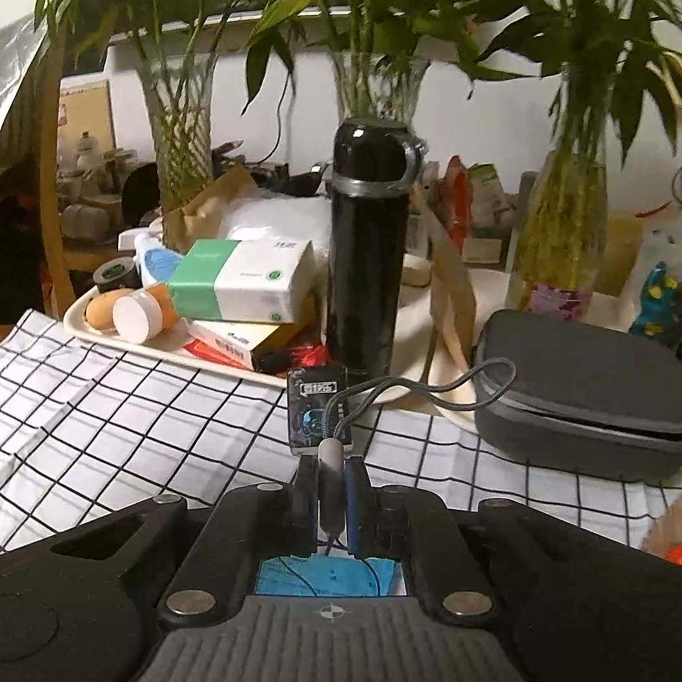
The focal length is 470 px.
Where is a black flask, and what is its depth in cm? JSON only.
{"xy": [369, 246], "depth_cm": 36.5}
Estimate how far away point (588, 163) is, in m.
0.413
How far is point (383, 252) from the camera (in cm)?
36.9
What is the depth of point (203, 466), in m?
0.372
